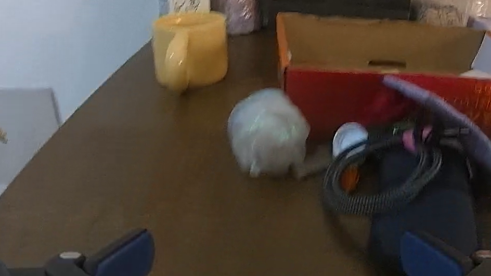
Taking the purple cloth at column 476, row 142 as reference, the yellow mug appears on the left side in the photo.
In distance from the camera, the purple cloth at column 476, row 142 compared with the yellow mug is closer.
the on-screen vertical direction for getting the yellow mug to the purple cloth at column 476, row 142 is down
